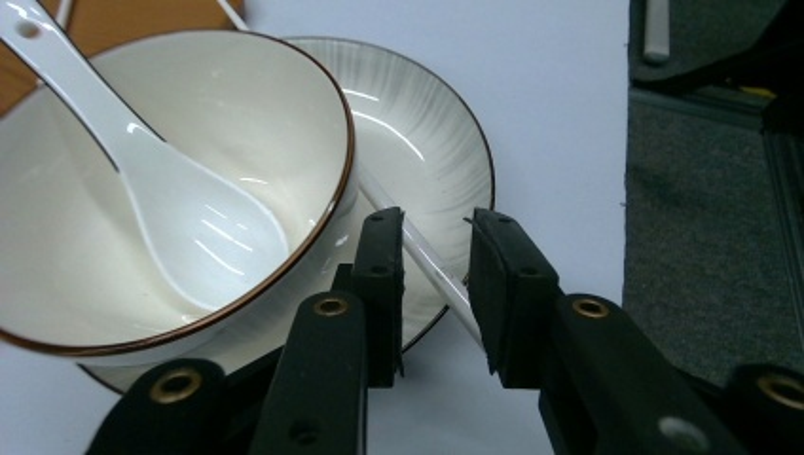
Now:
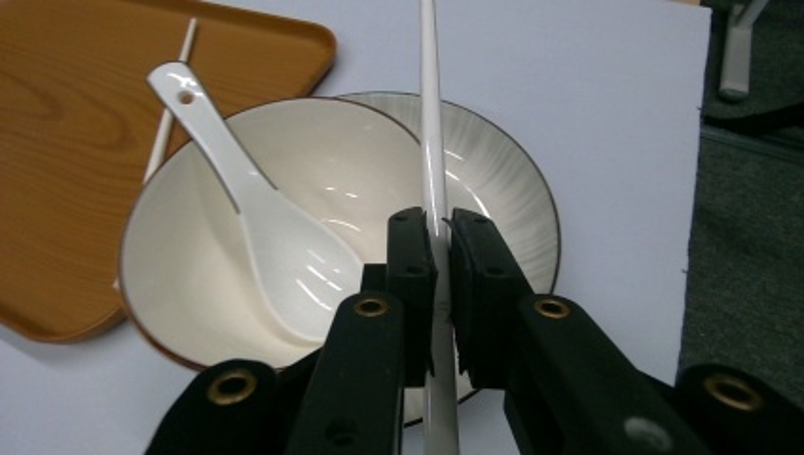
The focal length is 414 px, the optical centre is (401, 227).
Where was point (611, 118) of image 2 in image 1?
[541, 59]
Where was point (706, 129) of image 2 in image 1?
[634, 92]
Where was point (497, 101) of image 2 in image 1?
[424, 48]
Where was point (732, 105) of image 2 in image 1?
[656, 67]
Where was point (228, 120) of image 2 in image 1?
[93, 60]
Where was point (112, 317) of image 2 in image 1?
out of view
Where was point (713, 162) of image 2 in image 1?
[643, 122]
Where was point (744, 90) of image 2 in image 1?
[665, 53]
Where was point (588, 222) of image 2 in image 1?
[525, 164]
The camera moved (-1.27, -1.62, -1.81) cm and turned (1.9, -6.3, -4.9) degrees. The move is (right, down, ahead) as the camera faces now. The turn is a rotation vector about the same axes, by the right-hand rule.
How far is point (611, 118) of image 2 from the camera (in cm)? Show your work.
In image 1: (541, 59)
Lens distortion: small
With the camera's turn undone = (541, 59) rotated by (-1.9, 6.3, 4.9) degrees = (606, 82)
Parallax in y = 82 - 118 = -36 px
Pixels from centre = 82 - 227 = -145 px
Depth = (focal length × move down - pixels from centre × move ahead) / parallax = (414 × (-1.62) - (-145) × (-1.81)) / (-36) = (-670.68 - 262.45) / (-36) = -933.13 / (-36) = 25.9 cm
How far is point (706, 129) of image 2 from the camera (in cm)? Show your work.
In image 1: (634, 92)
Lens distortion: small
With the camera's turn undone = (634, 92) rotated by (-1.9, 6.3, 4.9) degrees = (707, 121)
Parallax in y = 121 - 129 = -8 px, too small to triangulate
Depth by eye ≈ 109.1 cm
